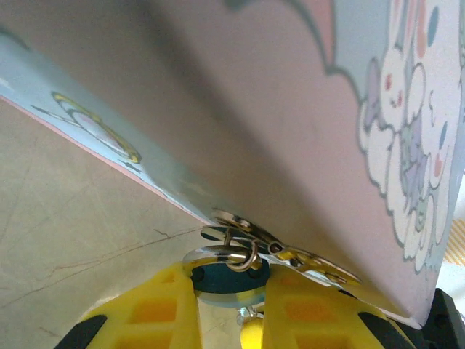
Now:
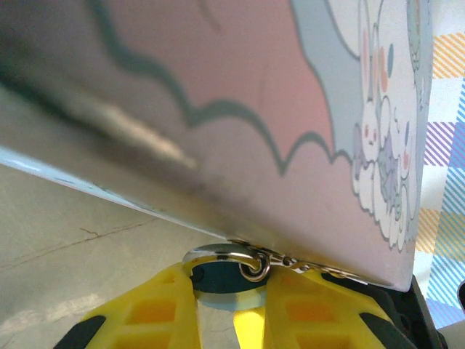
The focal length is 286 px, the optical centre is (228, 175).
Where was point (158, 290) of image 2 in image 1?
on the gripper
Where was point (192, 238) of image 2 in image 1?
hidden
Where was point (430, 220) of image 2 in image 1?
out of view
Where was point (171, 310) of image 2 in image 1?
on the gripper
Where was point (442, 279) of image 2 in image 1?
out of view
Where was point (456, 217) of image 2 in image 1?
out of view
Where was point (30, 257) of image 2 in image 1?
[113, 255]
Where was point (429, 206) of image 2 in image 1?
out of view
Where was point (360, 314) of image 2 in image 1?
on the gripper
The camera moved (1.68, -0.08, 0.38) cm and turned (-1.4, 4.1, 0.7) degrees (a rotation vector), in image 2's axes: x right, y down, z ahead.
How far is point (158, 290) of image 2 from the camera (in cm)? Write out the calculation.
Same point in image 1: it moves with the camera, so can't triangulate
Depth ≈ 7.4 cm
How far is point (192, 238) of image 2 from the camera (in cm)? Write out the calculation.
Same point in image 1: hidden, so can't triangulate
Depth ≈ 14.0 cm
